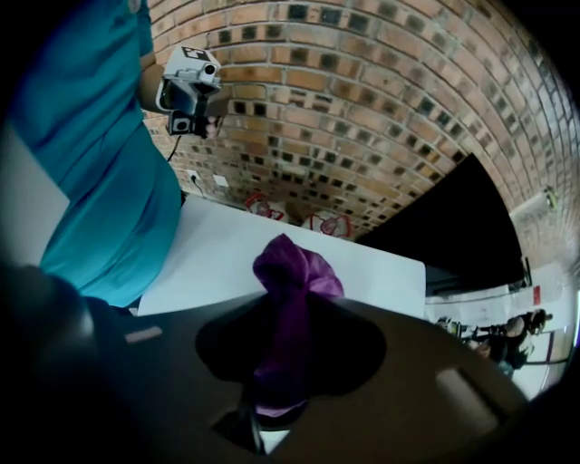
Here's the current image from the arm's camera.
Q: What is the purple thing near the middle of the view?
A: A piece of purple cloth
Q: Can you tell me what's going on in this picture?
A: A gripper is at a bunched purple cloth over a white table, with someone in teal clothing holding a device beside it and a brick wall behind.
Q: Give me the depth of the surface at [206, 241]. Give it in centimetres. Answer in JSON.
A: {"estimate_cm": 31.8}
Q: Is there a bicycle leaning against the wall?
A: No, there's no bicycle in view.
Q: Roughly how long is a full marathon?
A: About 42 kilometres
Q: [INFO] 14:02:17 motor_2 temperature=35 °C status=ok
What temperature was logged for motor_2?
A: 35 °C
